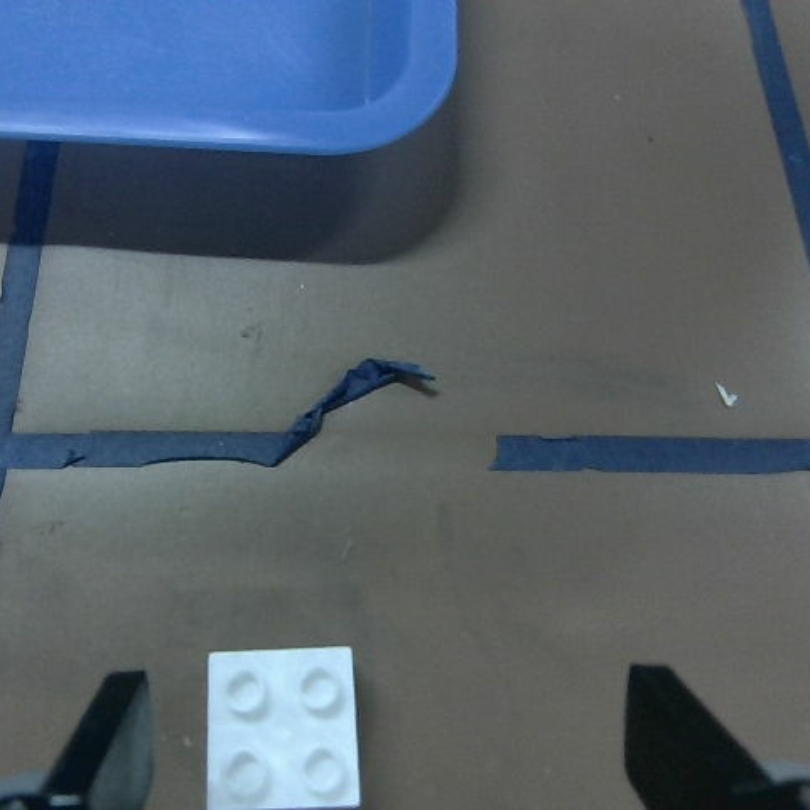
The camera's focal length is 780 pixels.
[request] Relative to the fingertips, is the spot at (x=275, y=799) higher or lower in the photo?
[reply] The spot at (x=275, y=799) is lower in the photo.
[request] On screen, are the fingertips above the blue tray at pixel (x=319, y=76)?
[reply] No.
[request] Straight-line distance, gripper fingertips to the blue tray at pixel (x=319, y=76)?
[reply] The separation between the fingertips and the blue tray at pixel (x=319, y=76) measures 19.3 centimetres.
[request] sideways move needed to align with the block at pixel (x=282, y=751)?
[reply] The side-to-side move that centers the gripper on the block at pixel (x=282, y=751) is 2.1 centimetres to the left.
